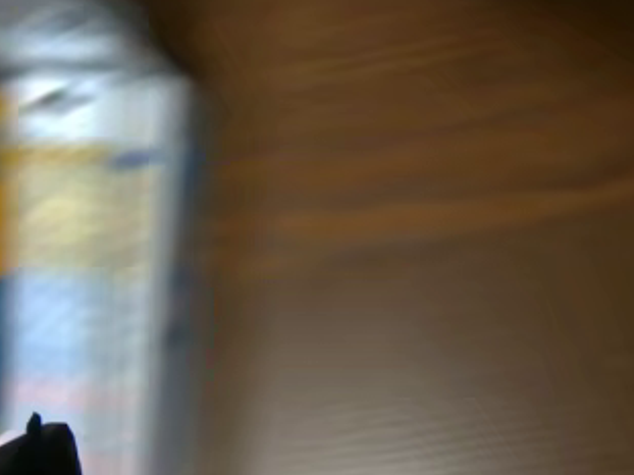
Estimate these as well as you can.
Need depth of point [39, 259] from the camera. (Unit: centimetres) 29.0
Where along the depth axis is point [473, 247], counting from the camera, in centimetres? 28.4
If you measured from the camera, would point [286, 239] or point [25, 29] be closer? point [25, 29]
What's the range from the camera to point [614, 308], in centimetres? 27.2
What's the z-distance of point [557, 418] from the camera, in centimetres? 27.7
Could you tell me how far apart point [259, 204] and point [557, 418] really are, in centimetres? 16.2
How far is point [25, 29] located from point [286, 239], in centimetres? 12.8
